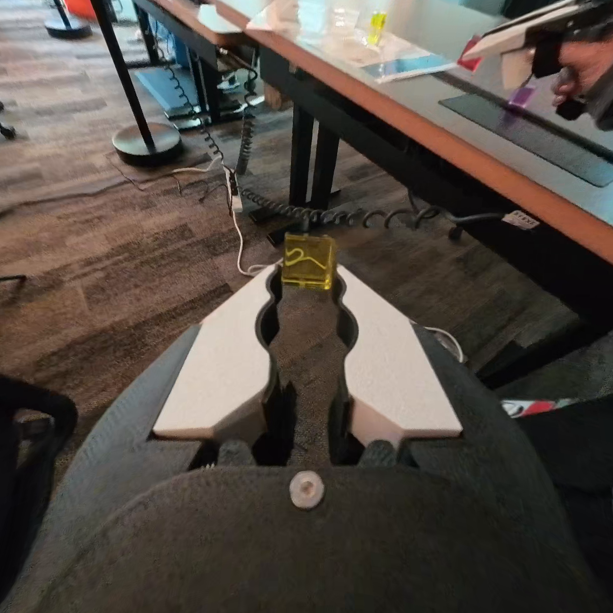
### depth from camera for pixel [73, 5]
about 112.4 inches

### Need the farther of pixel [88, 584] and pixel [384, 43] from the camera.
pixel [384, 43]

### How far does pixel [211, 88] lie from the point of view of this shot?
about 71.2 inches

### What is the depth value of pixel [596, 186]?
about 13.0 inches

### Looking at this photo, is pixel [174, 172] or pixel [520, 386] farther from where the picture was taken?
pixel [174, 172]

